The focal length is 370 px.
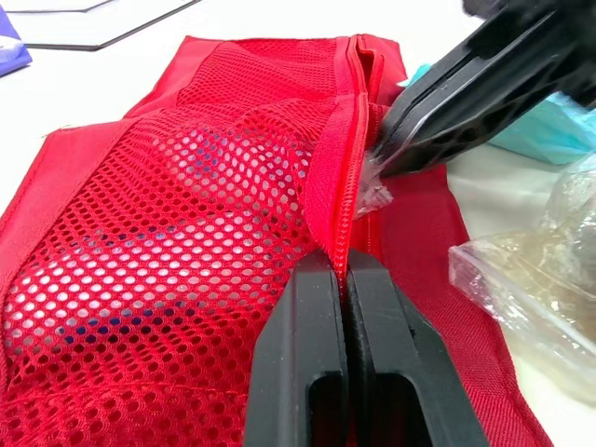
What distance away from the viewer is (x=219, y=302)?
0.101 meters

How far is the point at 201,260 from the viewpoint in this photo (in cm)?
10.8

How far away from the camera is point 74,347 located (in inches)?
3.79

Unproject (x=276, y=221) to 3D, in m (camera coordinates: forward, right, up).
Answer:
(0.117, -0.008, 0.001)

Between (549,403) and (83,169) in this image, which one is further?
(83,169)

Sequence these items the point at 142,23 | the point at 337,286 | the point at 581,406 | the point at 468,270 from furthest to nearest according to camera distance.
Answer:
the point at 142,23
the point at 468,270
the point at 581,406
the point at 337,286

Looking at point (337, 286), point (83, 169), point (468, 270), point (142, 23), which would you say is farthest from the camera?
point (142, 23)

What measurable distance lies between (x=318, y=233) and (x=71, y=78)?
0.310 m

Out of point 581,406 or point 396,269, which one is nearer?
point 581,406

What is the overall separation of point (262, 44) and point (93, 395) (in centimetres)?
21.9

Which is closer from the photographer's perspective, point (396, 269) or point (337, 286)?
point (337, 286)

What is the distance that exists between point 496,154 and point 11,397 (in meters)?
0.201

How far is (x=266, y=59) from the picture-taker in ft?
0.691

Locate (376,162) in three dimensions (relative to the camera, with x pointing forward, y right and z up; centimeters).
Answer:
(13.4, 2.8, 2.3)

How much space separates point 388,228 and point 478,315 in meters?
0.041

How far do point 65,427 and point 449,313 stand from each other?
105 mm

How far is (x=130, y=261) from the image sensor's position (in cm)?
11.0

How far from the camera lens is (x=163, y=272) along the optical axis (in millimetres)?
107

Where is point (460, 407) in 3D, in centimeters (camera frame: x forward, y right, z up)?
(5.4, 2.4, -2.7)

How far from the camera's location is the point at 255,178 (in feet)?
0.407

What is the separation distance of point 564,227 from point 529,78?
5.0 centimetres

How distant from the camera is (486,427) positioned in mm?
87

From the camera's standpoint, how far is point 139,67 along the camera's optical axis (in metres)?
0.300
